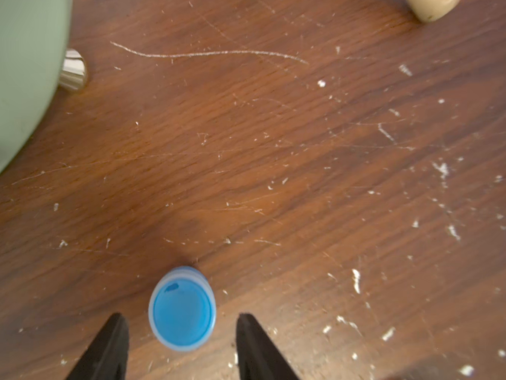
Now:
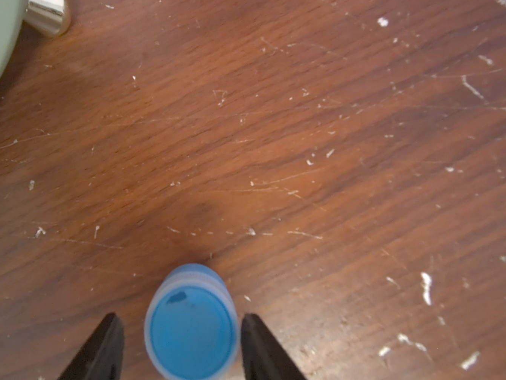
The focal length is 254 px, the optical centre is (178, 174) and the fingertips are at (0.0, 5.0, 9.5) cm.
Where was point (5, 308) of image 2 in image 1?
[34, 305]
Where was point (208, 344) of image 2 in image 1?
[193, 319]
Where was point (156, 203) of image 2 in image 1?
[155, 219]
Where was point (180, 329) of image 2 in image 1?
[174, 309]
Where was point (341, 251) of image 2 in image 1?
[294, 254]
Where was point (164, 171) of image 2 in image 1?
[160, 195]
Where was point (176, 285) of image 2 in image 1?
[171, 278]
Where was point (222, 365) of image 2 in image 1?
[203, 334]
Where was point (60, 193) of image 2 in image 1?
[78, 213]
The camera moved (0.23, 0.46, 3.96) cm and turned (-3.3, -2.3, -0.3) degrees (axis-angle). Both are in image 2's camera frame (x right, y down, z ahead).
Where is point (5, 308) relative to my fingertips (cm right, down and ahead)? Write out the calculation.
In image 1: (34, 305)
Lens distortion: small
Corrected for the turn = (34, 305) rotated by (3.3, 2.3, 0.3) degrees = (50, 284)
Disparity in x = 50 - 5 = 45 px
Pixels from centre = 50 - 178 = -128 px
Depth = (focal length * move right - pixels from centre * move ahead) / disparity = (254 * 0.23 - (-128) * 3.96) / 45 = (58.42 - (-506.88)) / 45 = 565.3 / 45 = 12.6 cm
Right of the camera ≈ -8.6 cm
Down from the camera ≈ 6.2 cm
Offset = (right, down, depth) - fingertips = (-8.6, 6.2, 12.6) - (0.0, 5.0, 9.5) = (-8.6, 1.2, 3.1) cm
Between the fingers? no
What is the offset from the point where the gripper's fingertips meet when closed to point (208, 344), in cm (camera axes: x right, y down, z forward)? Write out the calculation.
In image 1: (193, 319)
Lens distortion: small
Corrected for the turn = (193, 319) rotated by (3.3, 2.3, 0.3) degrees = (202, 301)
Disparity in y = 301 - 344 = -43 px
Pixels from centre = 301 - 174 = 127 px
Depth = (focal length * move down - pixels from centre * move ahead) / disparity = (254 * 0.46 - 127 * 3.96) / (-43) = (116.84 - 502.92) / (-43) = -386.08 / (-43) = 9.0 cm
Right of the camera ≈ 1.1 cm
Down from the camera ≈ 5.6 cm
Offset = (right, down, depth) - fingertips = (1.1, 5.6, 9.0) - (0.0, 5.0, 9.5) = (1.1, 0.6, -0.5) cm
Between the fingers? yes
